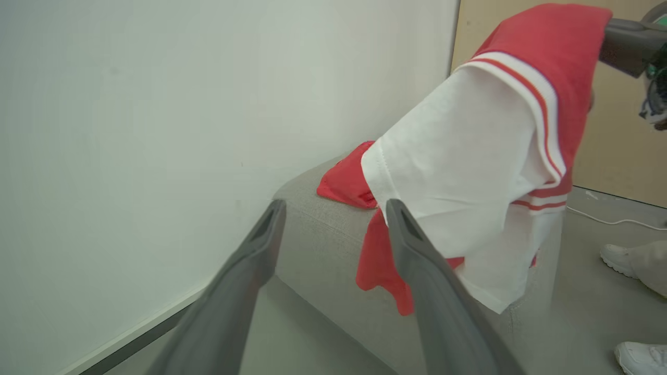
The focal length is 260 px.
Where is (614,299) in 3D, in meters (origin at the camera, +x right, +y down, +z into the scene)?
(0.819, 0.302, 0.689)

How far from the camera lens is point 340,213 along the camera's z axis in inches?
18.87

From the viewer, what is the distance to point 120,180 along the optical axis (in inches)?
18.11

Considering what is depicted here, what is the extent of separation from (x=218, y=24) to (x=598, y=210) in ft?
5.160

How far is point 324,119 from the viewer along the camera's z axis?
803 mm

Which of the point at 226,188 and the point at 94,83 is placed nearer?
the point at 94,83

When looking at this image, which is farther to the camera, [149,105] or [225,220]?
[225,220]

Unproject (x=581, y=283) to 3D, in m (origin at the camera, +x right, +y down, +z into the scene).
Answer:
(0.768, 0.269, 0.750)

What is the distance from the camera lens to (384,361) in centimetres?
45.5

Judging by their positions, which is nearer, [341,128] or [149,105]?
[149,105]

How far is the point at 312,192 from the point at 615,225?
1296 mm

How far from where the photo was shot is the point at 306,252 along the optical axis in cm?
50.4

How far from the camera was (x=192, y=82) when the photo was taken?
49.7cm

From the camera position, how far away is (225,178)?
61.9 cm

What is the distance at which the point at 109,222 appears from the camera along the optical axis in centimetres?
46.6

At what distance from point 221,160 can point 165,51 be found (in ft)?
0.779

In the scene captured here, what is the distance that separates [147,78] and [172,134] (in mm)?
107

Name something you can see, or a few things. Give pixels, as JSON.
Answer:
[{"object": "hanging garment", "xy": [469, 155]}]
